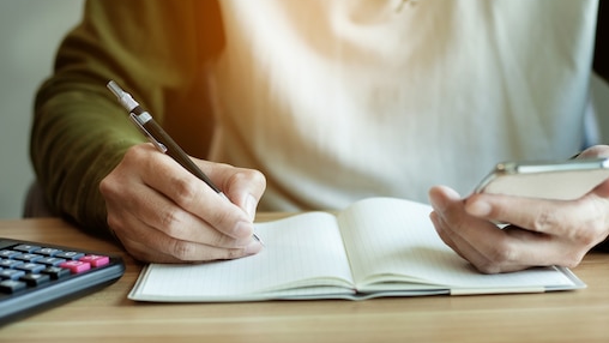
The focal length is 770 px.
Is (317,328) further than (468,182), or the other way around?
(468,182)

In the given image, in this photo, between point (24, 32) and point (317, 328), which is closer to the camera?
point (317, 328)

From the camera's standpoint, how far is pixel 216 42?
1099 mm

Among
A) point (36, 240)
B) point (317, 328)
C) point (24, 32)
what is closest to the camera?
point (317, 328)

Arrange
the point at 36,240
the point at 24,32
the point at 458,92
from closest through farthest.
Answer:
the point at 36,240, the point at 458,92, the point at 24,32

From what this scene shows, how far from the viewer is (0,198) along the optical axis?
1869 millimetres

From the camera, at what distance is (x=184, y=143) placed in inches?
46.5

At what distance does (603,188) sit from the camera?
59 cm

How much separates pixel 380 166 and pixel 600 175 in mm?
482

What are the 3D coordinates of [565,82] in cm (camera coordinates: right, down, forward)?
(34, -12, 101)

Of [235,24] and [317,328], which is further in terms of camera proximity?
[235,24]

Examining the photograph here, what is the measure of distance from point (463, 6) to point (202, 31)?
1.19 feet

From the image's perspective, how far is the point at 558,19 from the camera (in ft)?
3.29

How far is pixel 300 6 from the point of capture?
1.04 meters

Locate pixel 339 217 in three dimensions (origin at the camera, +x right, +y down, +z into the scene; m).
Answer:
(0.04, 0.05, 0.80)

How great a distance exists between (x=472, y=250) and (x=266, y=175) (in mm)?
504

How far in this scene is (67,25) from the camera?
182cm

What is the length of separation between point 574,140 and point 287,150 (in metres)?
0.39

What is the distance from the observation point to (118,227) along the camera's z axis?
687 millimetres

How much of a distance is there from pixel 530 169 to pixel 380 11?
548 millimetres

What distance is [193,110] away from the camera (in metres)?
1.18

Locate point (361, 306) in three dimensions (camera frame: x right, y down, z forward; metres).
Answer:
(0.04, 0.10, 0.56)

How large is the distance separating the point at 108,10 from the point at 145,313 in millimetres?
608
